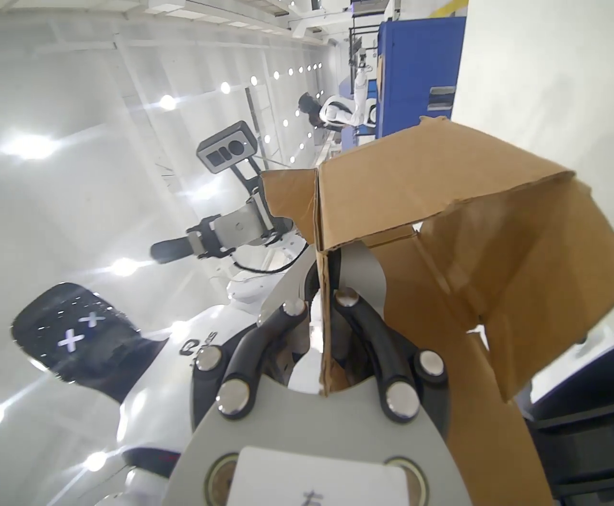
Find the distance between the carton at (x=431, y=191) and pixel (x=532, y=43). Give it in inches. 15.0 in
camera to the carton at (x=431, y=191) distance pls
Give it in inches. 3.5 in
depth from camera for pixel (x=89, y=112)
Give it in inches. 108.4 in
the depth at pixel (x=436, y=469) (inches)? 1.8 in
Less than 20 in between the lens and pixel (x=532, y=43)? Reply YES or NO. YES
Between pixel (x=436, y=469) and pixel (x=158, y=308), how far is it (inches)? 178.0 in
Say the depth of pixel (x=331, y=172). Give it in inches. 5.1 in
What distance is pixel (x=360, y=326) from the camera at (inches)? 3.0 in
